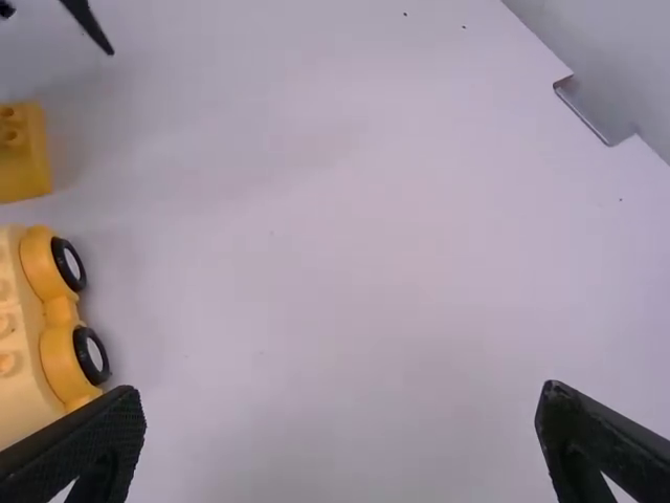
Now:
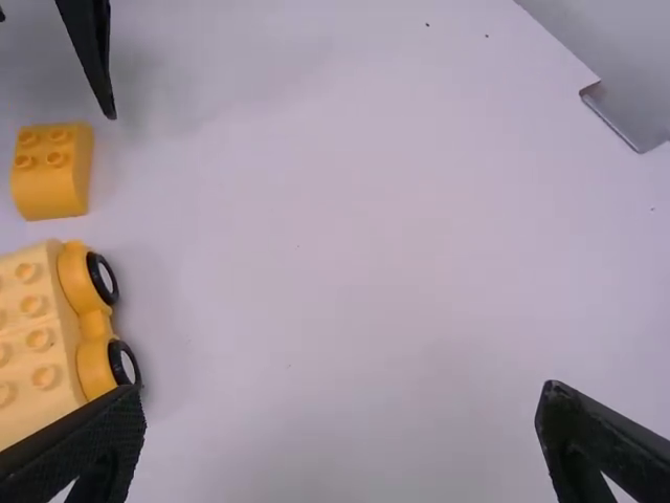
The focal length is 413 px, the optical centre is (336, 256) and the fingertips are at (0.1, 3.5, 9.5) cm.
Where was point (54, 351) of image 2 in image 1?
[14, 338]
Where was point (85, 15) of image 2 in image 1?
out of view
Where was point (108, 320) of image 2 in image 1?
[74, 306]
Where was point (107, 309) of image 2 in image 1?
[73, 296]
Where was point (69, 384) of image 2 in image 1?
[31, 371]
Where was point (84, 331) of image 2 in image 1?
[48, 318]
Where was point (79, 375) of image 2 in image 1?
[42, 362]
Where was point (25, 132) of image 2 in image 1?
out of view
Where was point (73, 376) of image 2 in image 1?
[36, 363]
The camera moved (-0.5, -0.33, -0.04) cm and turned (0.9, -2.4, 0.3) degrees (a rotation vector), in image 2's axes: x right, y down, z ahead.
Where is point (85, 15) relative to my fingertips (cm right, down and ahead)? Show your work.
In image 1: out of view, so can't triangulate
Depth by eye: about 19.7 cm
Right of the camera: about -12.2 cm
Down from the camera: about -11.7 cm
From the fingertips = (right, down, depth) - fingertips = (-12.2, -11.7, 19.7) - (0.1, 3.5, 9.5) = (-12.3, -15.2, 10.2) cm
Between the fingers? no
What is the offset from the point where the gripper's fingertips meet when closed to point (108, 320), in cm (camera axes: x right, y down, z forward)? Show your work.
In image 1: (74, 306)
Lens distortion: small
With the camera's turn undone = (74, 306) rotated by (-0.9, 2.4, -0.3) degrees = (97, 313)
Shift in x = 97 - 108 = -11 px
Pixels from centre = 97 - 336 = -239 px
Depth = (focal length * move right - pixels from centre * move ahead) / shift = (413 * (-0.5) - (-239) * (-0.04)) / (-11) = (-206.5 - 9.56) / (-11) = -216.06 / (-11) = 19.6 cm
Right of the camera: about -11.0 cm
Down from the camera: about 3.1 cm
From the fingertips = (right, down, depth) - fingertips = (-11.0, 3.1, 19.6) - (0.1, 3.5, 9.5) = (-11.1, -0.4, 10.1) cm
Between the fingers? no
